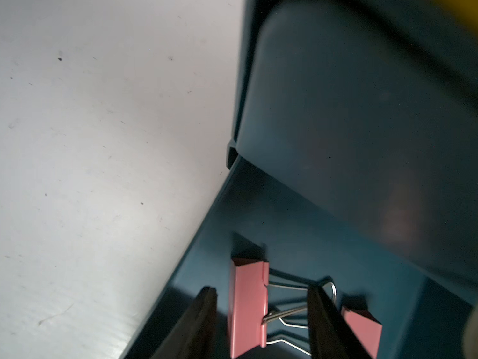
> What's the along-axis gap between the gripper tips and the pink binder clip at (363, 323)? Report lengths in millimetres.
Approximately 29 millimetres
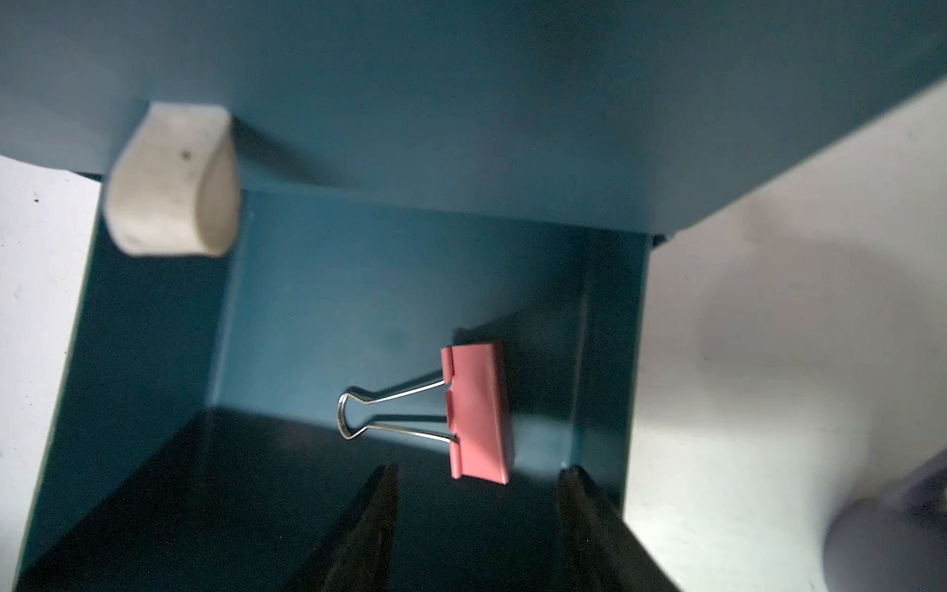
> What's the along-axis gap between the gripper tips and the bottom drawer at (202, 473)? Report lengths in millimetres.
Approximately 45 millimetres
